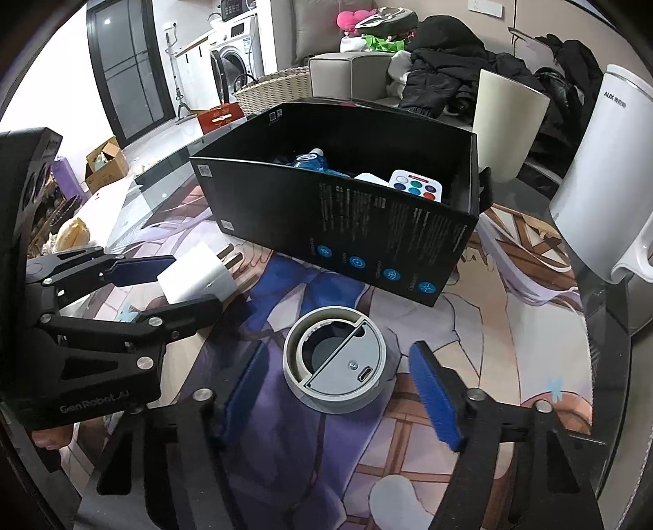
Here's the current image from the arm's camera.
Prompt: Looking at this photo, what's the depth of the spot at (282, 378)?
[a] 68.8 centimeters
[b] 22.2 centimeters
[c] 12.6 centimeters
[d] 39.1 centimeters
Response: [c]

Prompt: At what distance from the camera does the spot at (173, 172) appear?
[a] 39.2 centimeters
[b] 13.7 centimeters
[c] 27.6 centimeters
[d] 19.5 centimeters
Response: [c]

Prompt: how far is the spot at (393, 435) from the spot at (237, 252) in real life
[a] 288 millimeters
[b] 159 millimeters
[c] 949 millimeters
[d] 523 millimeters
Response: [b]

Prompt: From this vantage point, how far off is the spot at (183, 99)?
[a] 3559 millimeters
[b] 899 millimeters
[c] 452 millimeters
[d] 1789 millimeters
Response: [d]

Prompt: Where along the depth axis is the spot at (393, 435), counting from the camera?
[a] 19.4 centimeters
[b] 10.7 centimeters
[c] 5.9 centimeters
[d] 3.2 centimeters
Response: [b]

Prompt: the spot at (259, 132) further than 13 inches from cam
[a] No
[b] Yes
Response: [a]

